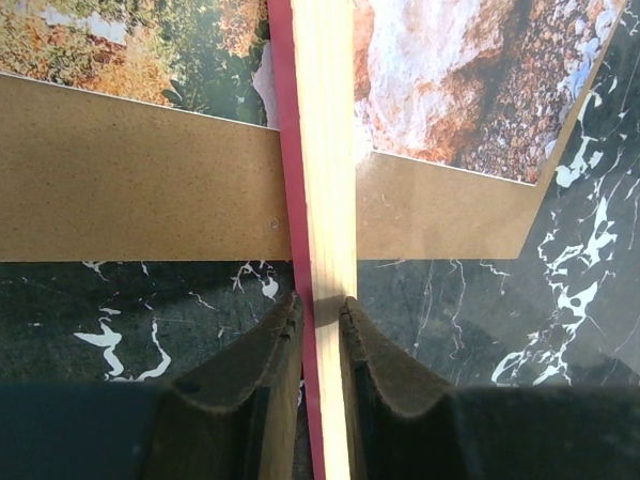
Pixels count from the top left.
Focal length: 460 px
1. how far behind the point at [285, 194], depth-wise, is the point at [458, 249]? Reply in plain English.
The camera's distance to the point at [458, 249] is greater than its distance to the point at [285, 194] by 1.6 inches.
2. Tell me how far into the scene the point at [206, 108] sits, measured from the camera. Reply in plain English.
The point at [206, 108] lies at roughly 5.0 inches from the camera.
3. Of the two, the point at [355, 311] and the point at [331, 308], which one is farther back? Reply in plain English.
Of the pair the point at [355, 311] and the point at [331, 308], the one farther out is the point at [331, 308].
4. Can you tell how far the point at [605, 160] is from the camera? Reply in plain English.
The camera is separated from the point at [605, 160] by 7.8 inches.
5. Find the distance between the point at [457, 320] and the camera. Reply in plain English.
From where the picture was taken, the point at [457, 320] is about 8.3 inches away.
